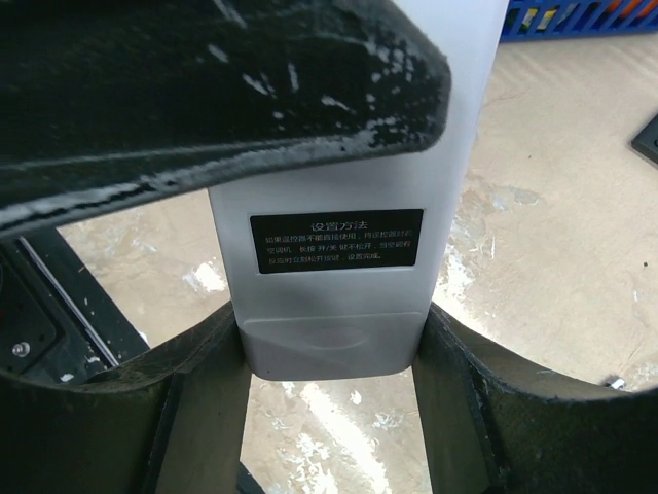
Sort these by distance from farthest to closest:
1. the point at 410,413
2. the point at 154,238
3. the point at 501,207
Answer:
1. the point at 154,238
2. the point at 501,207
3. the point at 410,413

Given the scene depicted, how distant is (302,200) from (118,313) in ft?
1.190

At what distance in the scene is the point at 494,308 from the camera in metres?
0.331

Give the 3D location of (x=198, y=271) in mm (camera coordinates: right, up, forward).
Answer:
(-128, -17, 374)

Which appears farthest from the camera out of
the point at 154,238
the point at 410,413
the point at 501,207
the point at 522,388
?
the point at 154,238

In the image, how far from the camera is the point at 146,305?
0.375 meters

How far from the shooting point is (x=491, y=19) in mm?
64

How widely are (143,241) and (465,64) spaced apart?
15.08 inches

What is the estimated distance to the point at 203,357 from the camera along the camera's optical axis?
0.087 metres

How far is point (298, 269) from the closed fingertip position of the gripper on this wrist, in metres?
0.057

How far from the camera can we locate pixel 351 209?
0.278 feet

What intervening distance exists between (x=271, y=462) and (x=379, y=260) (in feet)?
0.984

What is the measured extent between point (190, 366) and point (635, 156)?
1.296ft

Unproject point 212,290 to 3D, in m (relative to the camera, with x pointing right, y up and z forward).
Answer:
(-0.114, -0.034, 0.369)

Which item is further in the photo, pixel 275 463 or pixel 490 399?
pixel 275 463

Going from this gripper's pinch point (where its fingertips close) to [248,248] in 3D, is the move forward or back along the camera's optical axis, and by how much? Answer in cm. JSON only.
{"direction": "back", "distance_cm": 5.9}

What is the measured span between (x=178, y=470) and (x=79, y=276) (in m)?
0.389

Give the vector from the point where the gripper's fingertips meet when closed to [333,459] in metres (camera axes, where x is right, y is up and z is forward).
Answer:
(-0.001, -0.149, 0.177)

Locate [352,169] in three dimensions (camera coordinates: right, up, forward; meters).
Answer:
(0.003, 0.016, 0.079)

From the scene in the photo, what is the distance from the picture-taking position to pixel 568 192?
0.340 metres

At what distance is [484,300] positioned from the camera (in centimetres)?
33.3

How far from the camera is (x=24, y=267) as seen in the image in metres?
0.398

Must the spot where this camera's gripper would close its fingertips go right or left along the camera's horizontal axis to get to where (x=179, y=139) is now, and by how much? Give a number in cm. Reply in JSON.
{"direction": "left", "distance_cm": 1.9}

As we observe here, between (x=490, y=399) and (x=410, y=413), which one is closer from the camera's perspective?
(x=490, y=399)

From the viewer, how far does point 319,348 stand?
114 millimetres

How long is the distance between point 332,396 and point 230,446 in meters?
0.239

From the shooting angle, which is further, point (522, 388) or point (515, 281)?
point (515, 281)
